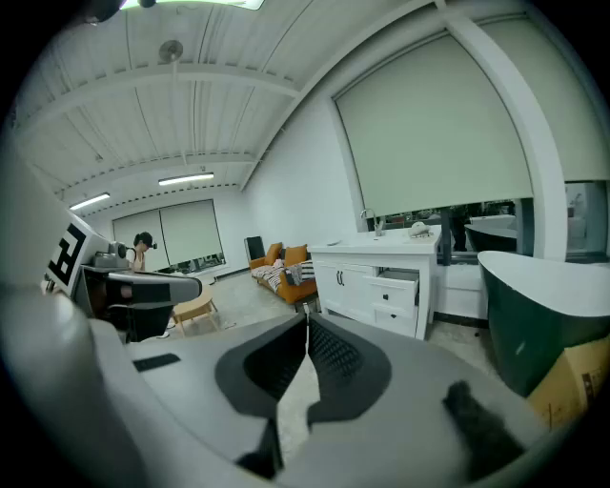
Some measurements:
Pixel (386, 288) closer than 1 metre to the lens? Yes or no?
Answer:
Yes
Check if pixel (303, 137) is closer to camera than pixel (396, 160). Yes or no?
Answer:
No
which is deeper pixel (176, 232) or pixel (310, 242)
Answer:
Pixel (176, 232)
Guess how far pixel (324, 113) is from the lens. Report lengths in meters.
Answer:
Approx. 1.40 metres
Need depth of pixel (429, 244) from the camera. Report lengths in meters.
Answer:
Approx. 0.57 metres
